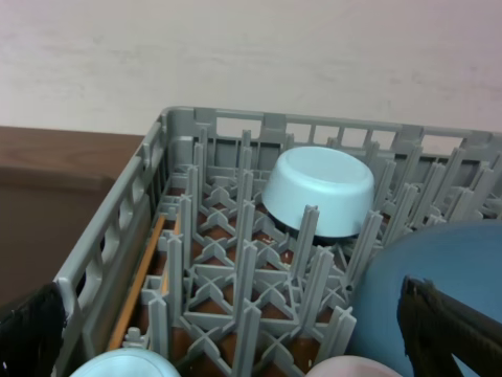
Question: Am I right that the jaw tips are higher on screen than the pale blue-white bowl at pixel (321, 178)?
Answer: no

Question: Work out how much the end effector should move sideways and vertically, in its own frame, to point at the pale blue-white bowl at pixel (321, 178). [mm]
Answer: right 90 millimetres / down 54 millimetres

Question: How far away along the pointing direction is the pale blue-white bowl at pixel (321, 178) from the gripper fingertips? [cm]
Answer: 22.2 centimetres

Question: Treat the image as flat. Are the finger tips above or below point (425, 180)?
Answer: below

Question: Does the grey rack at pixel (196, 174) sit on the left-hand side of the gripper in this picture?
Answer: yes

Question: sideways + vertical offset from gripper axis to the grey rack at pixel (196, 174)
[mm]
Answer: left 33 millimetres / down 75 millimetres

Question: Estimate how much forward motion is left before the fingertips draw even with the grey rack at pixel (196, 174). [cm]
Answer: 28.1 centimetres

